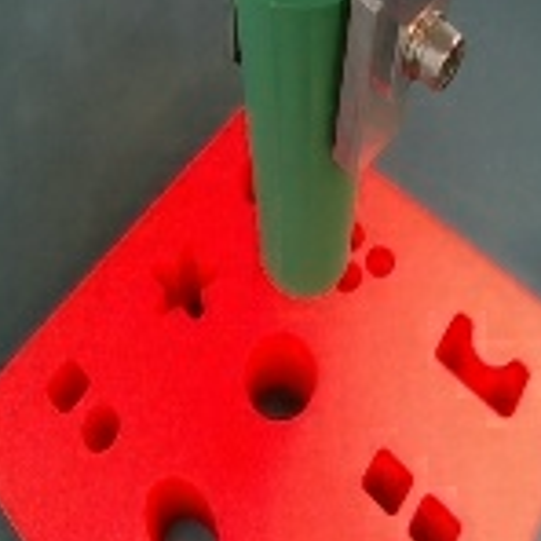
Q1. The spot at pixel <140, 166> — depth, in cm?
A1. The z-distance from the camera to the spot at pixel <140, 166> is 37.4cm.

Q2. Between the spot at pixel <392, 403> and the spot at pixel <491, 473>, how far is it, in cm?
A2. In the real scene, the spot at pixel <491, 473> and the spot at pixel <392, 403> are separated by 4.9cm, point to point.

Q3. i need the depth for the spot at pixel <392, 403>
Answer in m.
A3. The spot at pixel <392, 403> sits 0.283m from the camera.

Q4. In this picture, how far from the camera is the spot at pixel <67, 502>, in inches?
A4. Along the camera's viewing axis, the spot at pixel <67, 502> is 10.4in out.

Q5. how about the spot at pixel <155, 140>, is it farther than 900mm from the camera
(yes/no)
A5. No.

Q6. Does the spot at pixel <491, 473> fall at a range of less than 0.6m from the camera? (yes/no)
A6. Yes.

